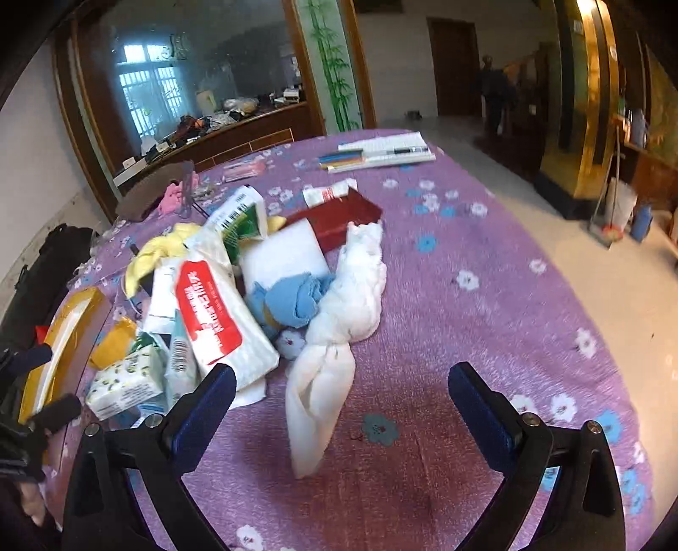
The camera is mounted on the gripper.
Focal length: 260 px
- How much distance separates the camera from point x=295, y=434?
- 14.0 cm.
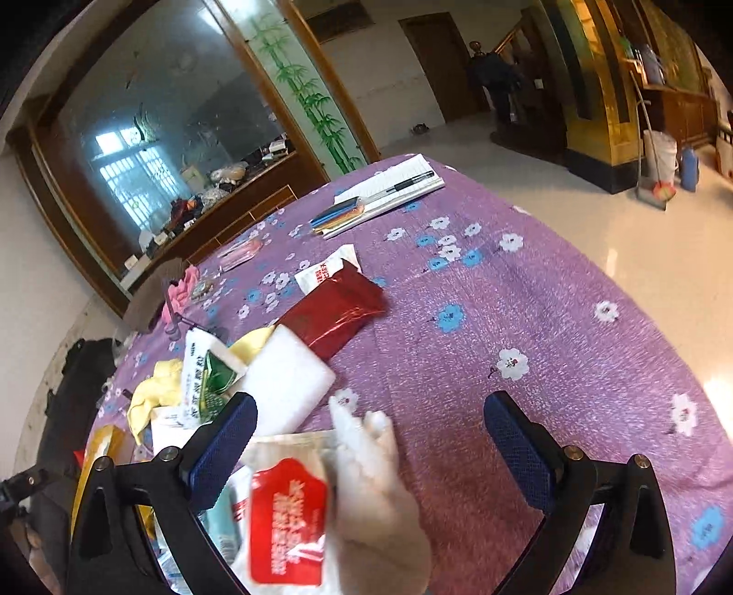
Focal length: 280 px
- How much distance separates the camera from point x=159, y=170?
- 101.1 cm.
